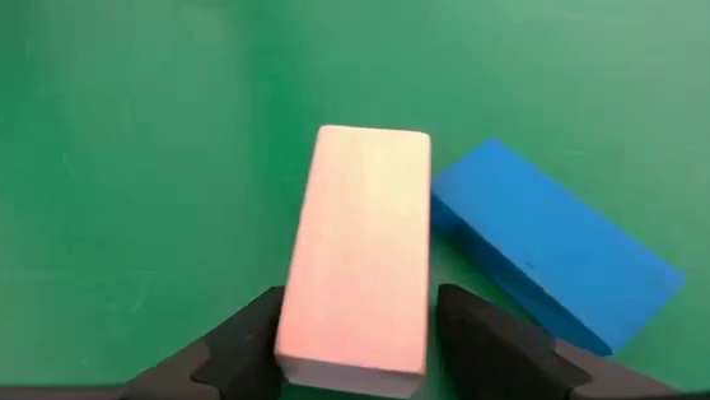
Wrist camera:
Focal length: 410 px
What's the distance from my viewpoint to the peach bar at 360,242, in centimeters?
8.9 centimeters

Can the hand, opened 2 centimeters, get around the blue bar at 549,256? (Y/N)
N

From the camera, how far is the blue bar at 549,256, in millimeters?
100 millimeters

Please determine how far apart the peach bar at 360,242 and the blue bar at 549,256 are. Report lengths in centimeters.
4.9 centimeters

